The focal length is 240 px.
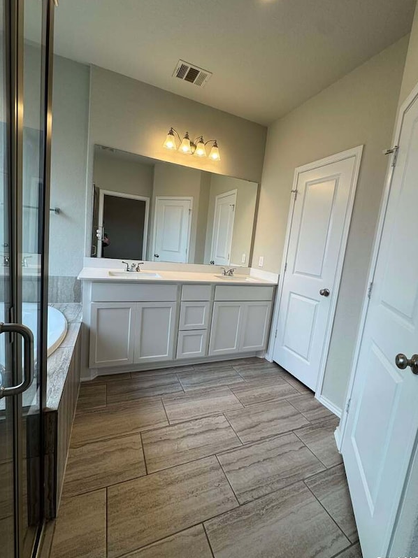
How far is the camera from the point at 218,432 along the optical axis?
1.61 m

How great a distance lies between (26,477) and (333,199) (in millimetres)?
2466

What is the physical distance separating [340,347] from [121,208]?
2.35 m

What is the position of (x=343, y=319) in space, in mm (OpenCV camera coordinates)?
(1073, 318, 1901)

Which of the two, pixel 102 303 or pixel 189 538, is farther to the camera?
pixel 102 303

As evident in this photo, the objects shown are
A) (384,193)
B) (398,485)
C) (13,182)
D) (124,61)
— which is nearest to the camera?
(13,182)

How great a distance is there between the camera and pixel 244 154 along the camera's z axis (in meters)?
2.82

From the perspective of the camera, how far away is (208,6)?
1.49m

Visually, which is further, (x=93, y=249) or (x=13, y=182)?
(x=93, y=249)

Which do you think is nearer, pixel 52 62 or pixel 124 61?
pixel 52 62

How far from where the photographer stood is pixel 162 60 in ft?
6.49

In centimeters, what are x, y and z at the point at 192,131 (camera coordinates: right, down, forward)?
(-17, -157, 253)

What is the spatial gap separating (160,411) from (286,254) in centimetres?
185

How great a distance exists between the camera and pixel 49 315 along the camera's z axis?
6.37ft

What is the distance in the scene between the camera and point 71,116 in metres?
2.16

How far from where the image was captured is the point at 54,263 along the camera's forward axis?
7.43 feet

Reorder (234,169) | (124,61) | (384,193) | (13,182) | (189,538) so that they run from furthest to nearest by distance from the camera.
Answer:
(234,169) > (124,61) > (384,193) > (189,538) > (13,182)

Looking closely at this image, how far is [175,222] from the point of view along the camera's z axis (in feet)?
8.69

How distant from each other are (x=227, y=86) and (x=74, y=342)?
2.55 meters

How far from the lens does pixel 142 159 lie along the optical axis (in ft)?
7.83

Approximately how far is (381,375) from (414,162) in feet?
3.17

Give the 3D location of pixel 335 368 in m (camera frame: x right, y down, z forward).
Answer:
(1.03, 0.73, 1.95)

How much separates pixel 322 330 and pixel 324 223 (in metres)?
0.93
